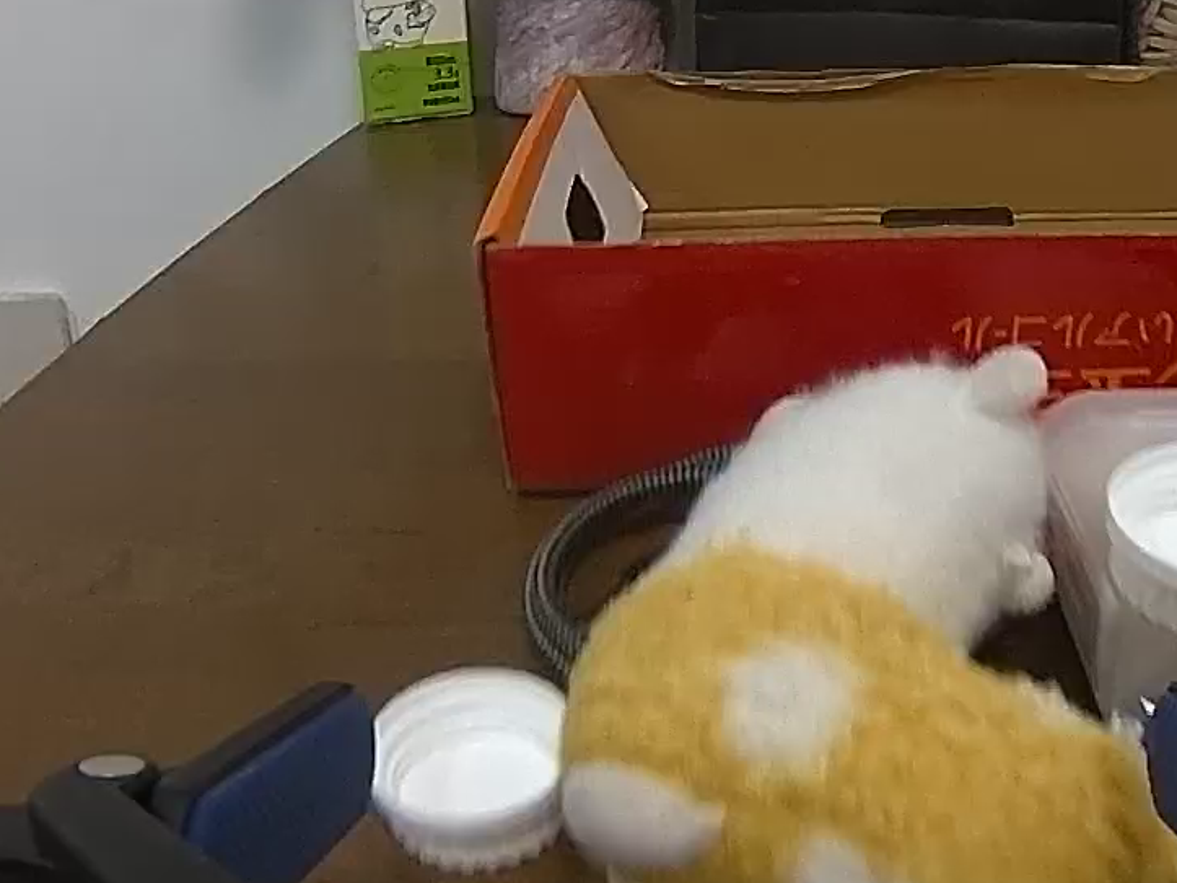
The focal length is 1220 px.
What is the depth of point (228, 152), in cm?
86.9
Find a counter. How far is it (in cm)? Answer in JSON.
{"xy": [155, 538], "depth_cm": 30.7}
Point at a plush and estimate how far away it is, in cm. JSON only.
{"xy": [857, 701], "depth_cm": 16.9}
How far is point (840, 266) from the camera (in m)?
0.30
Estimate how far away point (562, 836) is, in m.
0.22
